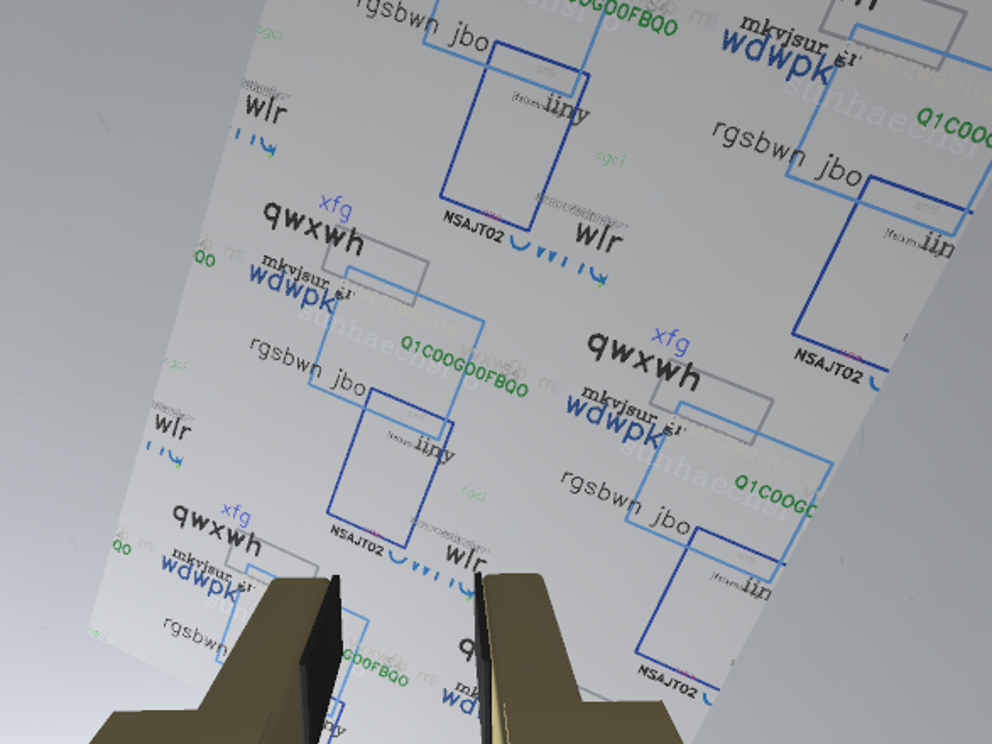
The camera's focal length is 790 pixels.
Prompt: Would you say the sheet of paper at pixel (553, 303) is left or right of the gripper? Use a full sentence.
Response: For alignment with the sheet of paper, the direction of travel is right.

Prompt: Would a move to the left bring the gripper in line with pixel (742, 386)? Reply YES or NO.
Response: NO

Prompt: Gripper aimed at pixel (389, 552), within 2 inches? Reply YES or NO.
Response: YES

Prompt: Would the gripper still be short of the sheet of paper after advancing 1 inch in the direction it points? Reply YES or NO.
Response: YES

Prompt: distance camera pixel (742, 386)
A rough figure will do. Use a full sentence.
Response: Pixel (742, 386) sits 9 inches from the camera.

Prompt: How far forward, along the gripper's axis, is pixel (436, 519) from the tips of the jaws? A rough figure will do. Use a full sentence.
Response: In the gripper's forward direction, the gap from the tips to pixel (436, 519) measures 3 inches.

